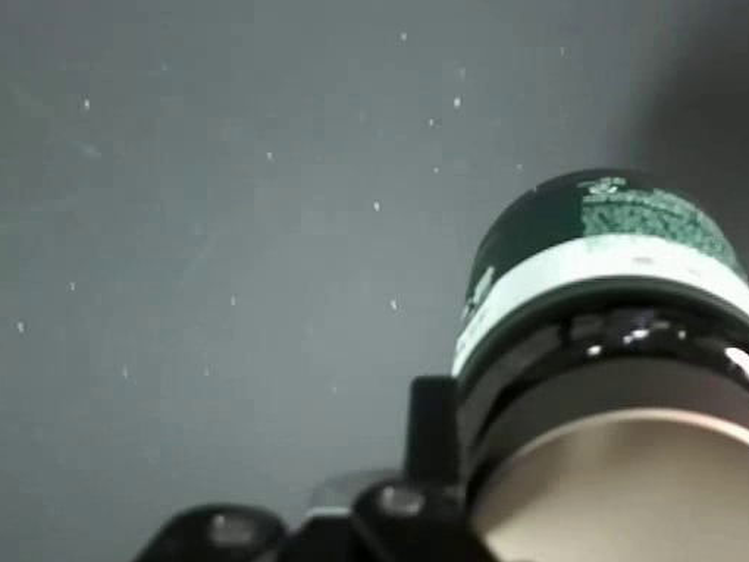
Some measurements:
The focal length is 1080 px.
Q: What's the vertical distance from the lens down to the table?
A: 14.0 in
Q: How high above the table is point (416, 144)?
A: 0.0 in
